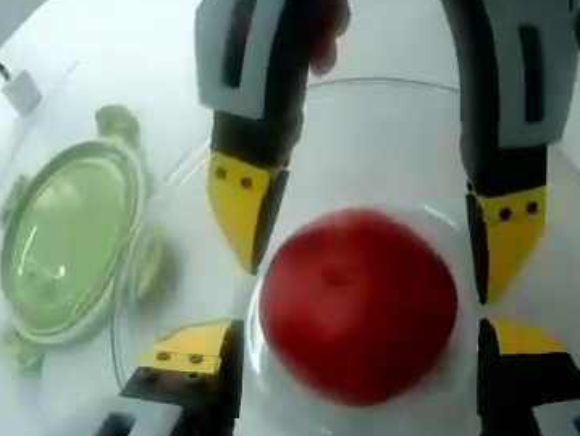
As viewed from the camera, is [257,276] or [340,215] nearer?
[340,215]

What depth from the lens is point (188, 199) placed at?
0.20m

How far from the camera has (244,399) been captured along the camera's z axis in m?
0.14

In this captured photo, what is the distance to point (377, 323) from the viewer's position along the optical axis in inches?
3.79

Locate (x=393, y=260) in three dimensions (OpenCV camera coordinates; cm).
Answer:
(3.3, 1.4, 10.7)

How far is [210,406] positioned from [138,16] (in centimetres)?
47.5

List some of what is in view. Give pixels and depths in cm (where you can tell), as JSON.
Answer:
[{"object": "clear container", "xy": [577, 296]}, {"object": "green lid", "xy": [73, 234], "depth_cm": 20.4}, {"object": "white tabletop", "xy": [60, 21]}, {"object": "tomato", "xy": [359, 306], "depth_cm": 9.9}]

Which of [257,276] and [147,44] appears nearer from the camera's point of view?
[257,276]

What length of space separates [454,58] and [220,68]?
7.74 inches

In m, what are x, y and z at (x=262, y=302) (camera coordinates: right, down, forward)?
(-0.011, 0.032, 0.125)

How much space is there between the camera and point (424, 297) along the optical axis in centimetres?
10.0

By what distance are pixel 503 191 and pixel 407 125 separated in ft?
0.37

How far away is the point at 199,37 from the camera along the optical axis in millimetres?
95

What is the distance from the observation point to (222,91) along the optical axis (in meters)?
0.10

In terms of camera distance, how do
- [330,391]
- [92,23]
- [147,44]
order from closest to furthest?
[330,391], [147,44], [92,23]

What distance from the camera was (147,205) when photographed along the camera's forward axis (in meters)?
0.20

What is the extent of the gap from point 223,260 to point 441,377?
117 mm

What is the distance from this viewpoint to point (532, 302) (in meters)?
0.13
